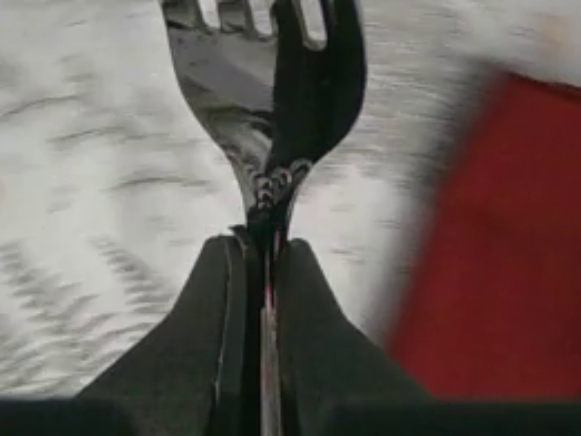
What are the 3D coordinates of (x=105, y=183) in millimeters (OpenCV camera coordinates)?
(-61, -12, 318)

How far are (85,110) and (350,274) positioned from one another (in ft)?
0.36

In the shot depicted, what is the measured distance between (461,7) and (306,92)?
20.2 cm

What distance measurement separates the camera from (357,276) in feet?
1.14

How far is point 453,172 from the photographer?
0.32 metres

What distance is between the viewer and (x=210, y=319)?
4.22 inches

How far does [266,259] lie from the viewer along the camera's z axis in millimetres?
132

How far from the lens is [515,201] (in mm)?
325

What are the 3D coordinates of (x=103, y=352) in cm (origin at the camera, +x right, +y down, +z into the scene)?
(-6.5, 4.6, 33.5)

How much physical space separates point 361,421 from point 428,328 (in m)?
0.30

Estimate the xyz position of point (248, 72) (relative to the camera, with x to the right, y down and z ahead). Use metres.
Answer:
(-0.006, -0.022, 0.141)

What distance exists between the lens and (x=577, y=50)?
0.34m

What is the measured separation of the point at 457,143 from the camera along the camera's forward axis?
0.34 m

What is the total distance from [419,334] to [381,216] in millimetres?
43

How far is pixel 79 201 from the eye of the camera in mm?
318

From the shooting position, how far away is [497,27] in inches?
13.03

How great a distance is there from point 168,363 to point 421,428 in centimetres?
6.2
